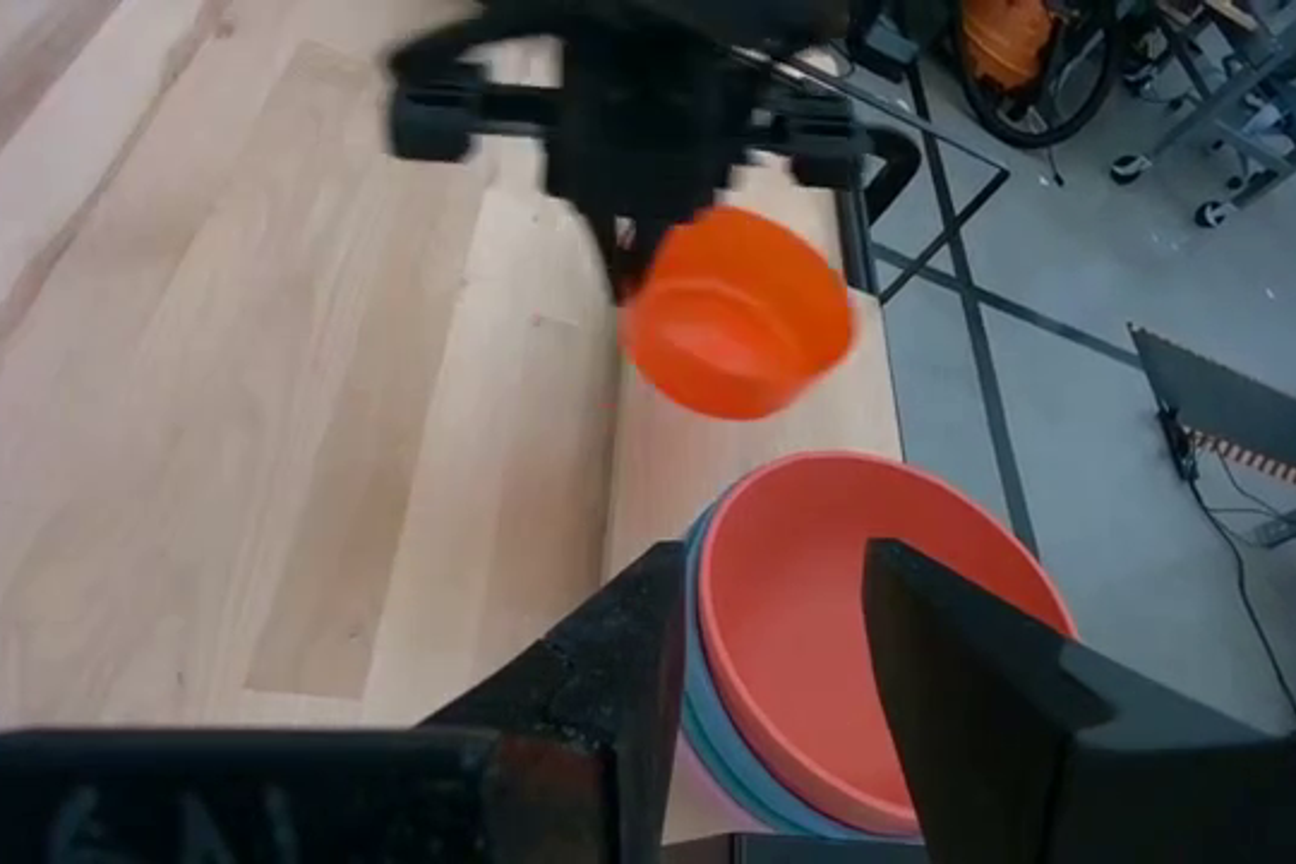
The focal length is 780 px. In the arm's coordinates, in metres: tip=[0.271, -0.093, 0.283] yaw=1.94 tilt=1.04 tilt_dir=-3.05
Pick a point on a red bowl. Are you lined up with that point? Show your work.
Red bowl: at (819, 502)
Going straight down, the gripper lands at: (424, 847)
Error right in the image ~ 0.114 m
Error up in the image ~ 0.121 m
Image right, in the arm's axes = (cos(yaw), sin(yaw)) = (cos(1.94), sin(1.94)) = (-0.361, 0.933)
Image up, in the arm's axes = (-sin(yaw), cos(yaw)) = (-0.933, -0.361)
Move = error right * image right + error up * image up = 0.114 * (-0.361, 0.933) + 0.121 * (-0.933, -0.361) = (-0.154, 0.063) m
Target = tip + move = (0.271, -0.093) + (-0.154, 0.063) = (0.117, -0.030) m
Length of the move = sqrt((-0.154)**2 + 0.063**2) = 0.166 m
Lined up (within 0.02 m)? 0.166 >= 0.02, so no
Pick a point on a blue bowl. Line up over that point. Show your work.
Blue bowl: at (718, 742)
Going straight down, the gripper lands at: (424, 847)
Error right in the image ~ 0.067 m
Error up in the image ~ 0.019 m
Image right, in the arm's axes = (cos(yaw), sin(yaw)) = (cos(1.94), sin(1.94)) = (-0.361, 0.933)
Image up, in the arm's axes = (-sin(yaw), cos(yaw)) = (-0.933, -0.361)
Move = error right * image right + error up * image up = 0.067 * (-0.361, 0.933) + 0.019 * (-0.933, -0.361) = (-0.042, 0.056) m
Target = tip + move = (0.271, -0.093) + (-0.042, 0.056) = (0.229, -0.037) m
Length of the move = sqrt((-0.042)**2 + 0.056**2) = 0.070 m
Lined up before the move (within 0.02 m)? 0.070 >= 0.02, so no
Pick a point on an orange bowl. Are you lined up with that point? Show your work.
Orange bowl: at (738, 315)
Going straight down, the gripper lands at: (424, 847)
Error right in the image ~ 0.095 m
Error up in the image ~ 0.248 m
Image right, in the arm's axes = (cos(yaw), sin(yaw)) = (cos(1.94), sin(1.94)) = (-0.361, 0.933)
Image up, in the arm's axes = (-sin(yaw), cos(yaw)) = (-0.933, -0.361)
Move = error right * image right + error up * image up = 0.095 * (-0.361, 0.933) + 0.248 * (-0.933, -0.361) = (-0.266, -0.001) m
Target = tip + move = (0.271, -0.093) + (-0.266, -0.001) = (0.005, -0.094) m
Length of the move = sqrt((-0.266)**2 + (-0.001)**2) = 0.266 m
Lined up (within 0.02 m)? 0.266 >= 0.02, so no
